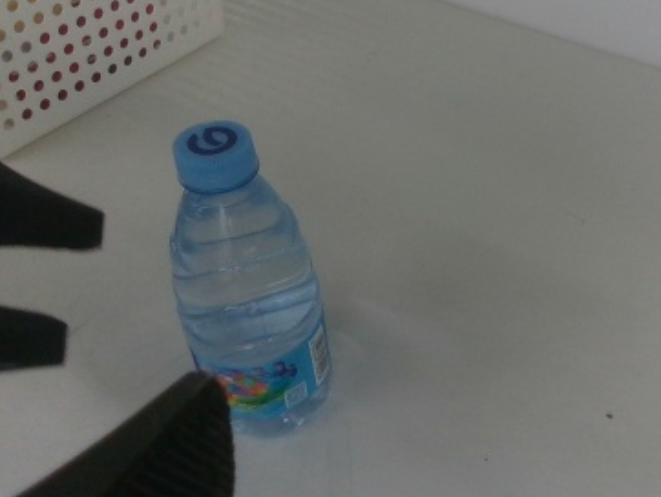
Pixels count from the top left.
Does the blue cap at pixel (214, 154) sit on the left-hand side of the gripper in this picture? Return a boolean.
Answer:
true
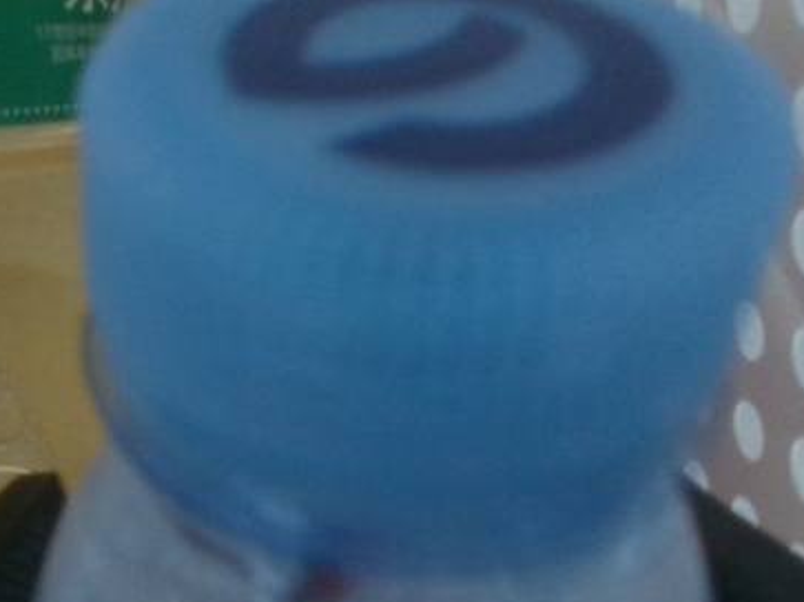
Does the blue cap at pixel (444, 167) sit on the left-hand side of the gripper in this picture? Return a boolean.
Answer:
false
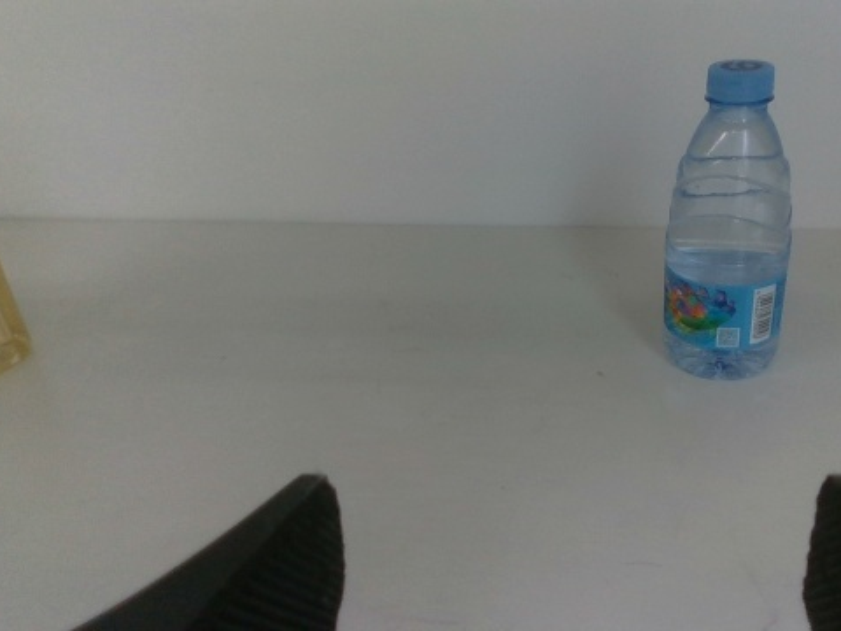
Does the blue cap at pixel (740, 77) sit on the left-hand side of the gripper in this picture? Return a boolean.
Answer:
false
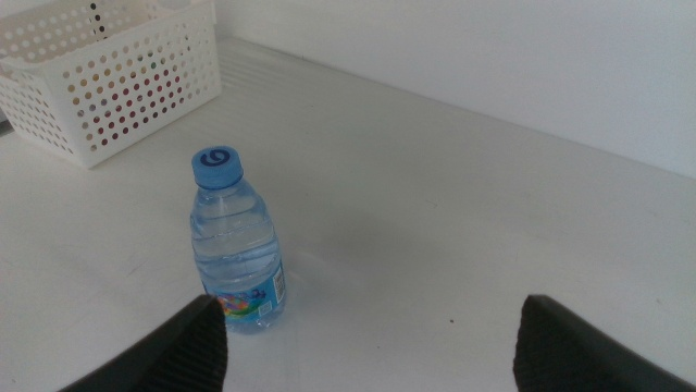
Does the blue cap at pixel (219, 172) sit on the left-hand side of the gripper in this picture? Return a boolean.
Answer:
true
